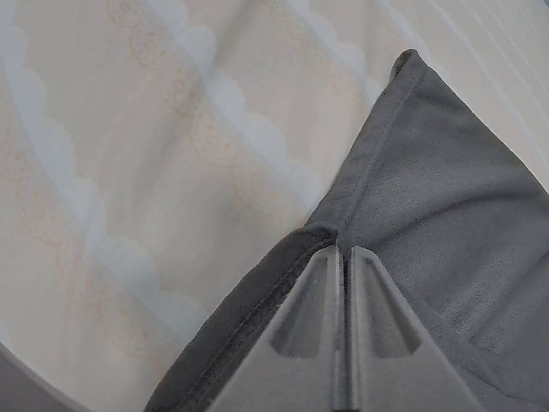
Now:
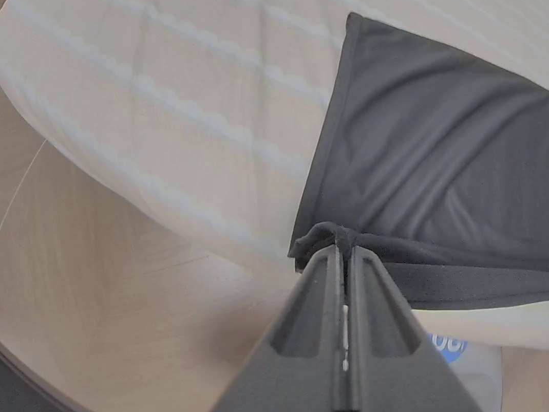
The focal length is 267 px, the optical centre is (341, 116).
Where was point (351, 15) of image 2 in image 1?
[410, 55]
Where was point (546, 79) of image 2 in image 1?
out of view
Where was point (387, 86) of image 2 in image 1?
[431, 206]
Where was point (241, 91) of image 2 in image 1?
[134, 105]
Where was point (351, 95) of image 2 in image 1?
[363, 208]
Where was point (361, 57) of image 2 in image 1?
[403, 134]
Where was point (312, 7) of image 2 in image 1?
[351, 15]
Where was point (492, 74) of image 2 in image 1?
out of view
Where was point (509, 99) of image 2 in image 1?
out of view
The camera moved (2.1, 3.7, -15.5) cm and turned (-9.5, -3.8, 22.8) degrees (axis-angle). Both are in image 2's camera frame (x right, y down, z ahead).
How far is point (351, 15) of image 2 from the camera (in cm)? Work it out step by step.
In image 1: (410, 55)
Lens distortion: small
Corrected for the turn = (410, 55) rotated by (9.5, 3.8, -22.8) degrees = (393, -22)
Disparity in x = 393 - 351 = 42 px
Pixels from centre = 393 - 341 = 52 px
Depth = (focal length * move right - pixels from centre * move ahead) / disparity = (267 * 2.1 - 52 * (-15.5)) / 42 = (560.7 - (-806)) / 42 = 1366.7 / 42 = 32.5 cm
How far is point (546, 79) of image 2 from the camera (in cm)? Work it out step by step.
In image 1: out of view, so can't triangulate
Estimated depth ≈ 43.0 cm
